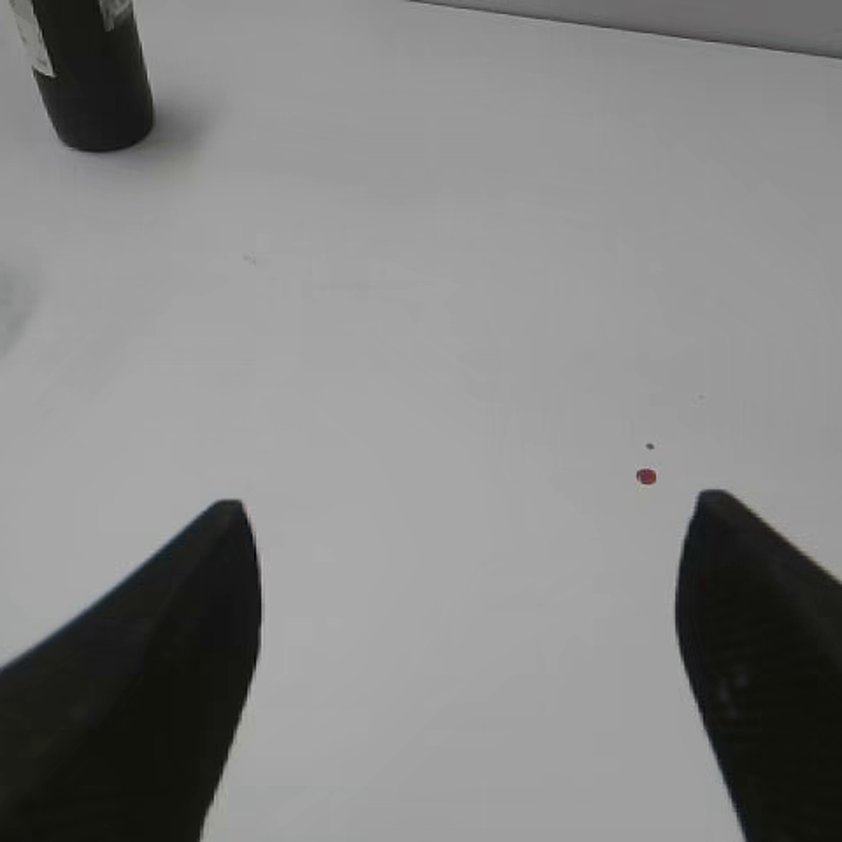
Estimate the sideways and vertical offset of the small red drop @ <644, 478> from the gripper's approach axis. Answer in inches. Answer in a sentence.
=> The in-plane displacement from the gripper axis to the small red drop @ <644, 478> amounts to 3.2 inches to the right and 5.1 inches down.
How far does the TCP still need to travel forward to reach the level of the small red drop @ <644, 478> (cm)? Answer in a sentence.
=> The remaining forward travel before the fingers are even with the small red drop @ <644, 478> is 24.4 centimeters.
